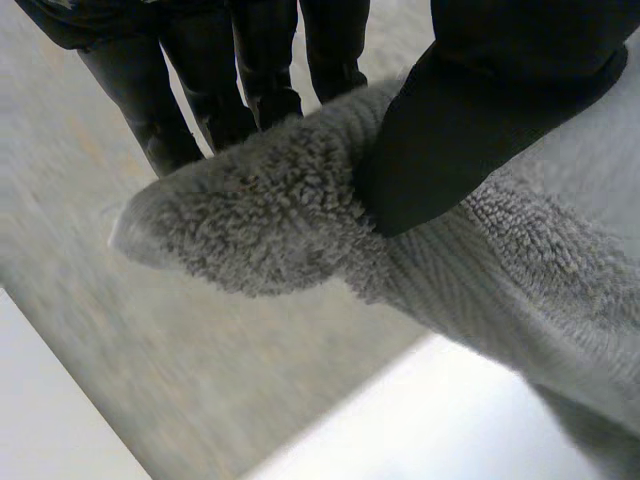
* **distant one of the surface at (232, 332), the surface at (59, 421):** the surface at (232, 332)
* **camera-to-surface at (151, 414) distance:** 623 mm
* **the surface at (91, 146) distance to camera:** 609 mm
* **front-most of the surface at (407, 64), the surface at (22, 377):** the surface at (22, 377)
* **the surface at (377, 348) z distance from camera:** 695 mm
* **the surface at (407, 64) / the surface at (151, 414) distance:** 741 mm
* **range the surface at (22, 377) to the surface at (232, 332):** 282 mm
